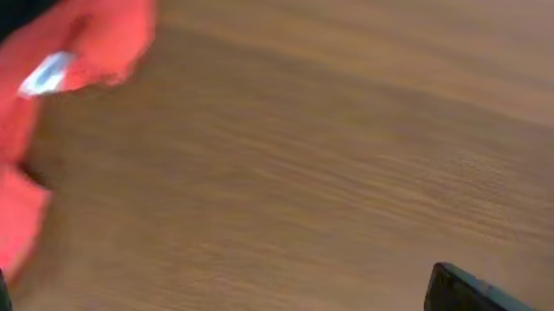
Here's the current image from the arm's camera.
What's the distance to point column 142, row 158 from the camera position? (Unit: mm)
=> About 305 millimetres.
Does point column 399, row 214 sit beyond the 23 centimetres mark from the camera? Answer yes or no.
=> Yes.
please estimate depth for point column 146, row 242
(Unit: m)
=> About 0.292 metres.
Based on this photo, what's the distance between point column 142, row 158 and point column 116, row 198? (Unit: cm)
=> About 3.4 centimetres.
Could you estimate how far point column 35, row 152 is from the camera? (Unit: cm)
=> About 29.3 centimetres.
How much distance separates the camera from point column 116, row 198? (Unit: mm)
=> About 295 millimetres.
